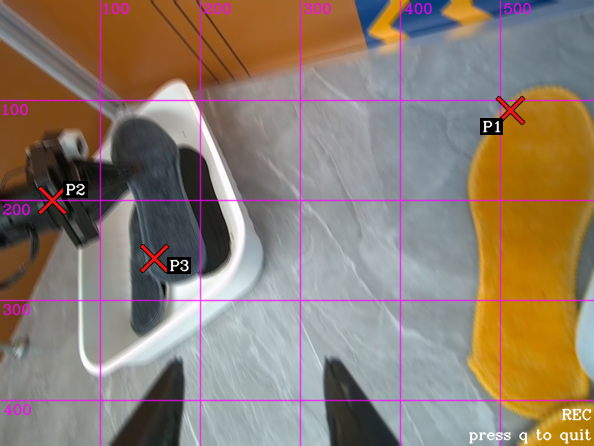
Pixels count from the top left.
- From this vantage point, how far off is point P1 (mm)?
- 297 mm
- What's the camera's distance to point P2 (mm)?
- 265 mm
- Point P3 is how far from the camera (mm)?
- 301 mm
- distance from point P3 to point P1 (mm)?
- 368 mm
